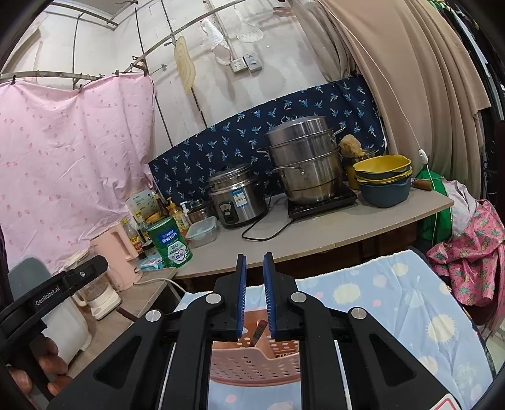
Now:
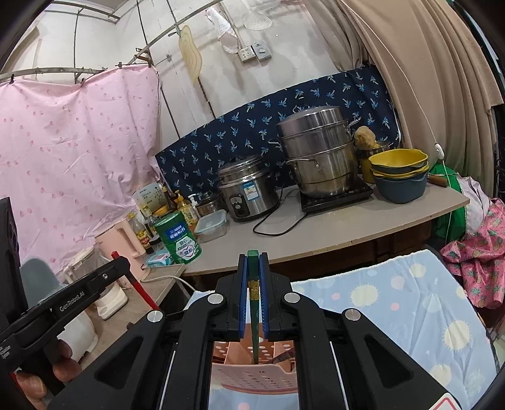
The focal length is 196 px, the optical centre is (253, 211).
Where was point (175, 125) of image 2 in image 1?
[168, 133]
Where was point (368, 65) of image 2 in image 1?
[355, 75]
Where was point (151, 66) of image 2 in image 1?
[146, 75]
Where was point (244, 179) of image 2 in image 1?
[233, 186]
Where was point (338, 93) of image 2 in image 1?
[326, 103]
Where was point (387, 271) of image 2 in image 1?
[369, 270]
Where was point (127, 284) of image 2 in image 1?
[120, 287]
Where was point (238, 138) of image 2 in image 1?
[228, 148]
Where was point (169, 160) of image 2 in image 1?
[162, 167]
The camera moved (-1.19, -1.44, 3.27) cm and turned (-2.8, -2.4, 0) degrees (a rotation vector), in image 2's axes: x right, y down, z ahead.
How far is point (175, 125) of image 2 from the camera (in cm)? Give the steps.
Same point in image 1: (168, 133)
Lens distortion: too large to triangulate
Depth ≈ 115.1 cm
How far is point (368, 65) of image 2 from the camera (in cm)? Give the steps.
Same point in image 1: (355, 75)
Lens distortion: too large to triangulate
Depth ≈ 69.4 cm
